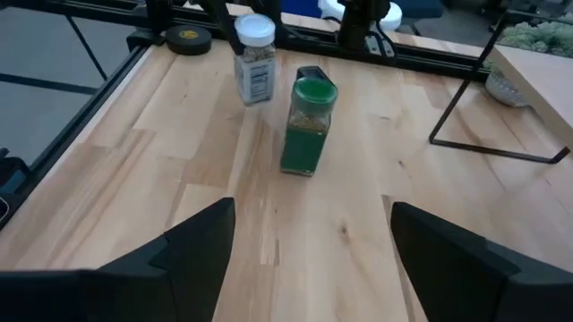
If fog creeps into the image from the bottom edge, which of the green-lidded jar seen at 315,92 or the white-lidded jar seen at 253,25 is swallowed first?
the green-lidded jar
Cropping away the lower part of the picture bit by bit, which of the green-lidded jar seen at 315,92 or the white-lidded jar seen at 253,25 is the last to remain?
the white-lidded jar
